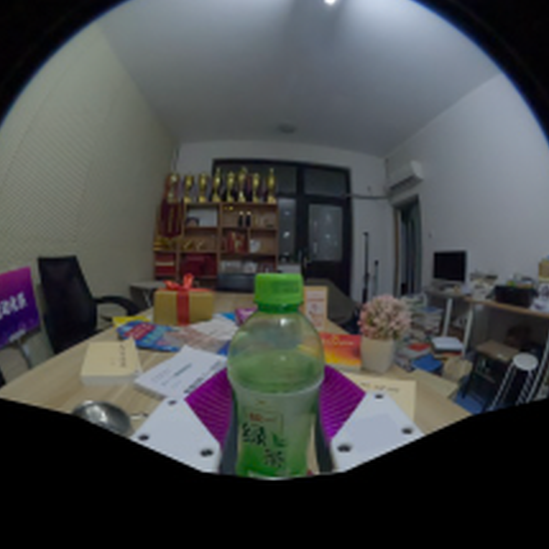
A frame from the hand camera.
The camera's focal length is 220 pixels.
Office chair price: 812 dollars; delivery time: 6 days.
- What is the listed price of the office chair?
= The office chair is listed at 812 dollars.
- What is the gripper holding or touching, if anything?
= It appears to be holding a plastic bottle with a green cap and a green label.
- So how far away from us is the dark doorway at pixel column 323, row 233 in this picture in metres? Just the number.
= 3.31
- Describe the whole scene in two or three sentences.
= A wide fisheye view shows an office-like room with a wooden table covered in books, papers, a gift box and a potted flower plant. Shelves topped with gold trophies stand at the back, with dark-framed glass doors beside them. A cluttered desk with a monitor is on the right, and a black office chair is on the left.
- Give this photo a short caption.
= Green-capped bottle in a cluttered office
